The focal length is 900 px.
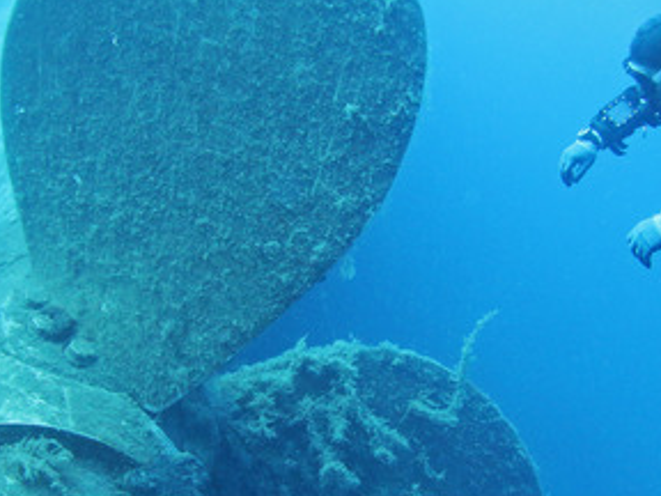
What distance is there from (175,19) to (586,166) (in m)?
2.64

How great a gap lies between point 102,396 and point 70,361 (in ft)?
0.97

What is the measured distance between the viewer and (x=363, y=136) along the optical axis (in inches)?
158

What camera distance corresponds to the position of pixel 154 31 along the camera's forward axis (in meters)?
4.27

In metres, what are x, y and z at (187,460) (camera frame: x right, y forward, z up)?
(-0.63, 3.92, -0.93)

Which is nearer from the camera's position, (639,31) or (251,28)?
(251,28)

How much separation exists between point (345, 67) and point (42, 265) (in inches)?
73.9

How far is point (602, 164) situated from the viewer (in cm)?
1876

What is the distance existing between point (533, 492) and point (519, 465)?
0.19 metres

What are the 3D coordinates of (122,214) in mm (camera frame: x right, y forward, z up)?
(-1006, 4429, 153)

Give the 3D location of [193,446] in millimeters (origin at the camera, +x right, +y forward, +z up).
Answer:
(-729, 4756, -1061)

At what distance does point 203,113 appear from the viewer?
424 centimetres

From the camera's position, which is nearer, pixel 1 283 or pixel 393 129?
pixel 393 129

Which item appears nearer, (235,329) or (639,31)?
(235,329)

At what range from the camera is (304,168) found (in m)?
4.09

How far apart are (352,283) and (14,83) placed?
7448 mm

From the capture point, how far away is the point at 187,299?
4.30 meters

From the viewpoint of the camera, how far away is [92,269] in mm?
4555

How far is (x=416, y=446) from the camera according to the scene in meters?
5.45

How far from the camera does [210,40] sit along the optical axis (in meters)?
4.19

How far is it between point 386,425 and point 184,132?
2.18 m
